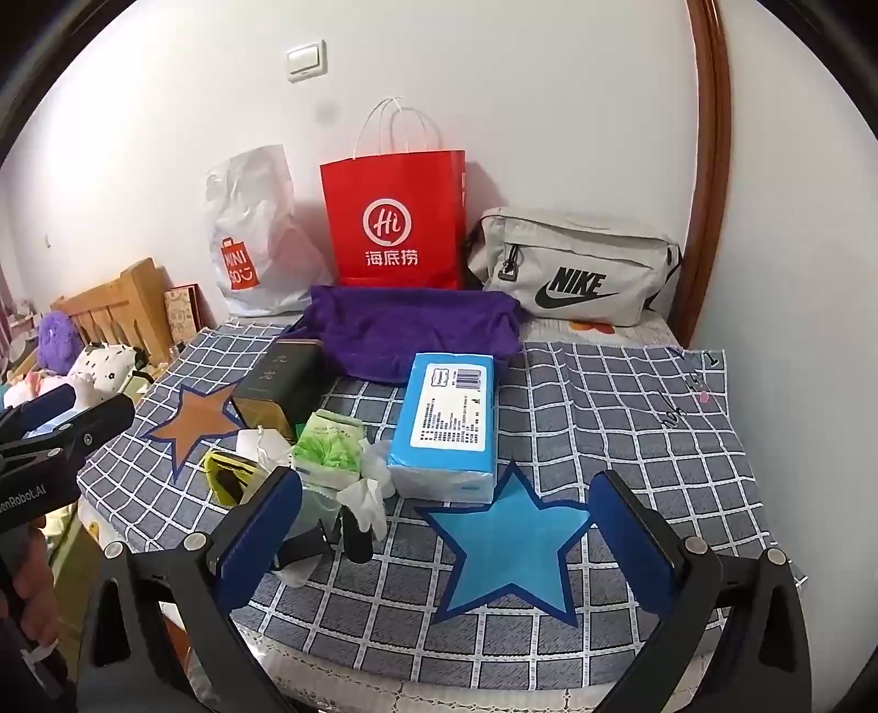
**Question:** If the robot picked up the purple towel at (370,330) and set it down at the blue tissue pack, would the object move farther from the camera or closer to the camera?
**Answer:** closer

**Question:** Does the blue tissue pack measure narrower than 0.04 metres? Yes or no?
**Answer:** no

**Question:** If the blue tissue pack were slid to the purple towel at (370,330), which way would it move in the image, down or up?
**Answer:** up

